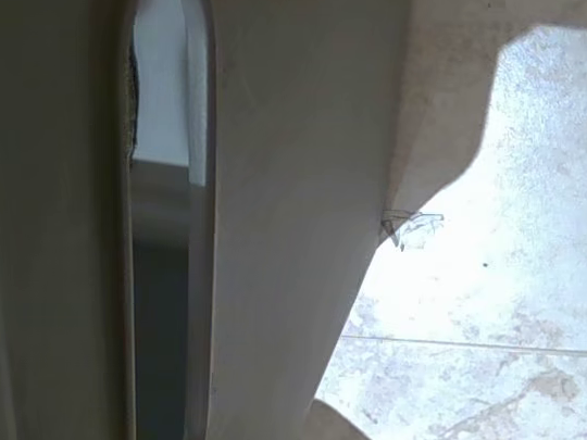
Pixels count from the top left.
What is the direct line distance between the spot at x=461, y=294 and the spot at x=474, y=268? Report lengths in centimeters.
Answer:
about 1.6 centimeters
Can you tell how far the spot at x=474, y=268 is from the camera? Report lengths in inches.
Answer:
about 14.0 inches
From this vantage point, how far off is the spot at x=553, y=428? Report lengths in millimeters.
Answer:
about 372 millimeters
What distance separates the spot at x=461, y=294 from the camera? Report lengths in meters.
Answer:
about 0.362 meters
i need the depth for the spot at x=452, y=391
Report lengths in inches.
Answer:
about 15.0 inches
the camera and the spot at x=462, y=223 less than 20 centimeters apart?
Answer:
no
